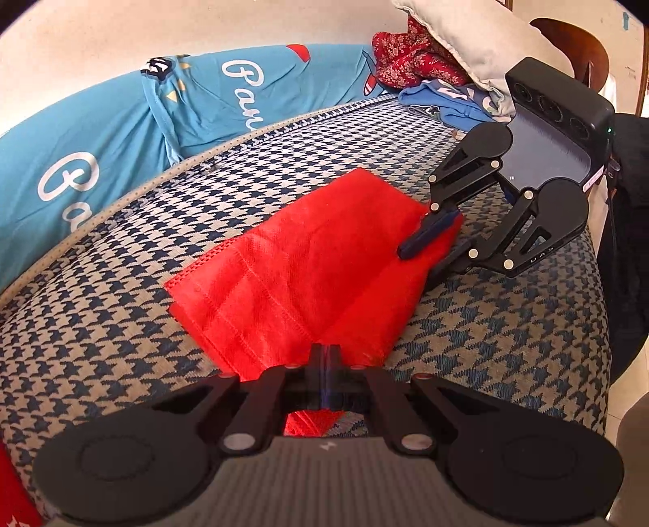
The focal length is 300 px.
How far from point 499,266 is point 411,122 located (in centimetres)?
48.2

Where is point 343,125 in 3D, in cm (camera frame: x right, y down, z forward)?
(2.9, -28.1, 49.3)

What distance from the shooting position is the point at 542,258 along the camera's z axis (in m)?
0.169

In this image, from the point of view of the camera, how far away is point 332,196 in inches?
9.90

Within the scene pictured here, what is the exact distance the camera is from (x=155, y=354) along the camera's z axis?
0.177 metres

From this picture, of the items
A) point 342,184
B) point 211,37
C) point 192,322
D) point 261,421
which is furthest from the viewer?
point 211,37

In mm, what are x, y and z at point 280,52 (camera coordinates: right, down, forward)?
(-89, -435, 446)

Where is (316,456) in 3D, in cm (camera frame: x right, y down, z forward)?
(-0.2, 3.6, 5.4)

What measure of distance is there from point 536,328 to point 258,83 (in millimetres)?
518

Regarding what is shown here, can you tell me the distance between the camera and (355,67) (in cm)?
61.9

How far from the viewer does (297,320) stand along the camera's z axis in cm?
18.8

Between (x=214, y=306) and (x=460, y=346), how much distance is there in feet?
0.519

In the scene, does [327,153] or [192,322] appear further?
[327,153]

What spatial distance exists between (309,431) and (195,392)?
0.080 meters

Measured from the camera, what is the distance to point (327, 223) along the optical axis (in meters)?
0.228

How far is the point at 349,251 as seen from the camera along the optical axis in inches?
8.84

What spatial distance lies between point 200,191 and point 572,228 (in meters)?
0.363

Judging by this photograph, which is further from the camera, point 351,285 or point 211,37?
point 211,37

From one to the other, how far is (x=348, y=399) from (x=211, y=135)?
0.417 metres

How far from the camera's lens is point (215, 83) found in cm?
36.2

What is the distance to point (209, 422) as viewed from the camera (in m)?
0.068

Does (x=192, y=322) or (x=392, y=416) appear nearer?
(x=392, y=416)

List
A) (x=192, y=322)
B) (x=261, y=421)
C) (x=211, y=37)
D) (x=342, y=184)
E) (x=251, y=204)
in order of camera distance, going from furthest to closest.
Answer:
(x=211, y=37) → (x=251, y=204) → (x=342, y=184) → (x=192, y=322) → (x=261, y=421)
